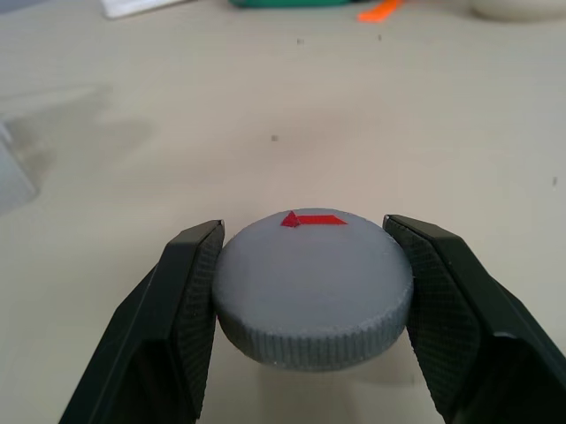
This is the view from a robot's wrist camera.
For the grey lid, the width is 44 mm.
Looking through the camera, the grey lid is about 74 mm away.
